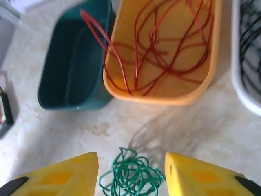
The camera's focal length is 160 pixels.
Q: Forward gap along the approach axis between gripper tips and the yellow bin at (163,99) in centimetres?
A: 12.1 cm.
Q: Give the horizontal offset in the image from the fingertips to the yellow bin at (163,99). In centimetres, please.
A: Right 4.3 cm.
